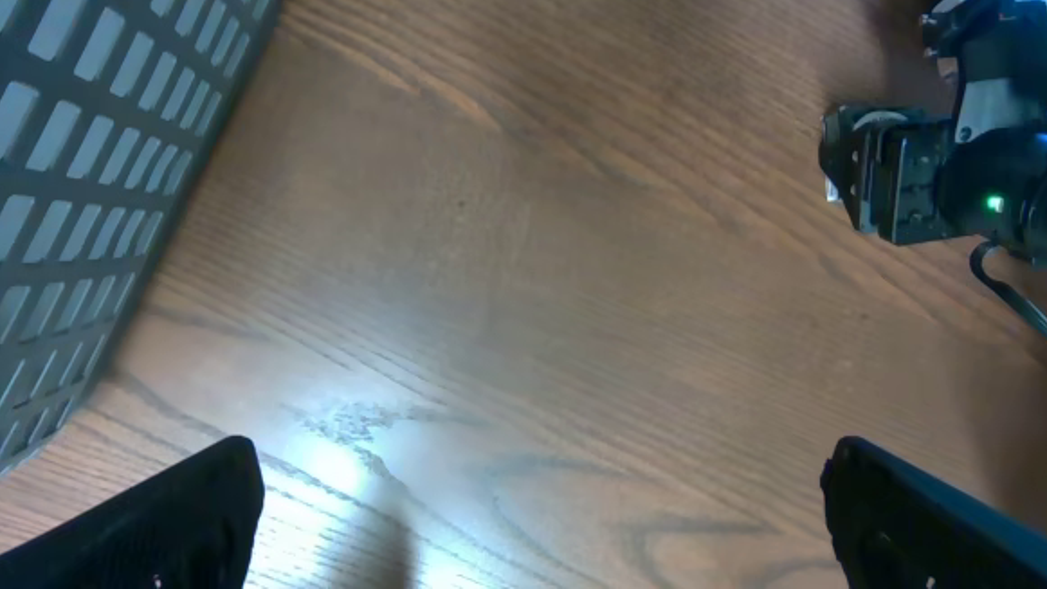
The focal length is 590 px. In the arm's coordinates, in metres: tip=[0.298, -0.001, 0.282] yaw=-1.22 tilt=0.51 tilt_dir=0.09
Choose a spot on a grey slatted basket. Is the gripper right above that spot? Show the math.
Grey slatted basket: pixel (114, 29)
Going straight down, the gripper lands at: (470, 332)
Error right in the picture ≈ -0.139 m
Error up in the picture ≈ 0.123 m
Picture right, in the arm's axes = (cos(yaw), sin(yaw)) = (cos(-1.22), sin(-1.22)) = (0.344, -0.939)
Picture up, in the arm's axes = (-sin(yaw), cos(yaw)) = (0.939, 0.344)
Move = error right × picture right + error up × picture up = -0.139 × (0.344, -0.939) + 0.123 × (0.939, 0.344) = (0.068, 0.173) m
Target = tip + move = (0.298, -0.001) + (0.068, 0.173) = (0.366, 0.172) m
Distance to move = √(0.068² + 0.173²) = 0.186 m
Lined up (within 0.02 m)? 0.186 ≥ 0.02, so no
